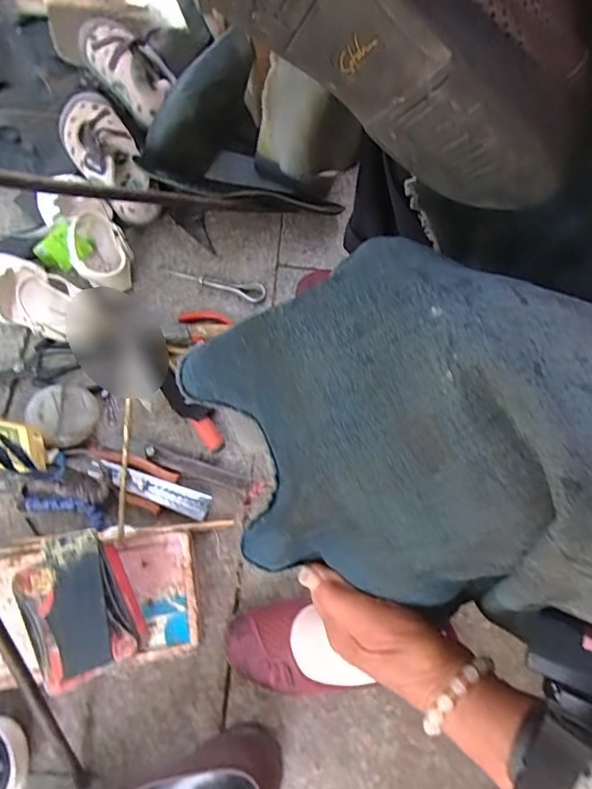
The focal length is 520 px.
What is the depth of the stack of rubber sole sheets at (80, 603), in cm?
48.6
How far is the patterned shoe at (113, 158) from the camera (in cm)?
66.7
